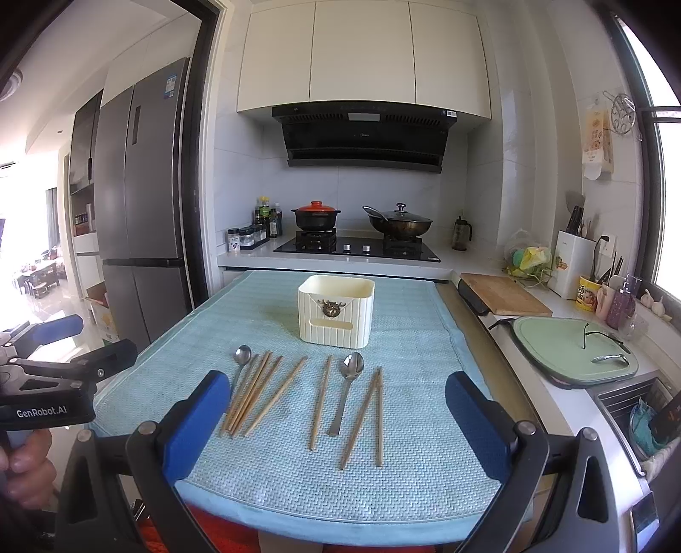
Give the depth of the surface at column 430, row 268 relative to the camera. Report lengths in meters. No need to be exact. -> The surface at column 430, row 268 sits about 0.99 m away.
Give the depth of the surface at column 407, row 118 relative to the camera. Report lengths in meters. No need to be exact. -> The surface at column 407, row 118 sits about 1.00 m away.
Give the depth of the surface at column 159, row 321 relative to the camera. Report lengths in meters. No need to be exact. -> The surface at column 159, row 321 sits about 1.23 m away.
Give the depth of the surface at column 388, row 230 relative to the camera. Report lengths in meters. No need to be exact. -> The surface at column 388, row 230 sits about 1.17 m away.
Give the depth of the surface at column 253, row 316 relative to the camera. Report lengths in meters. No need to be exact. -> The surface at column 253, row 316 sits about 0.71 m away.
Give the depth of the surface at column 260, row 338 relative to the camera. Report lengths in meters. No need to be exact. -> The surface at column 260, row 338 sits about 0.60 m away.
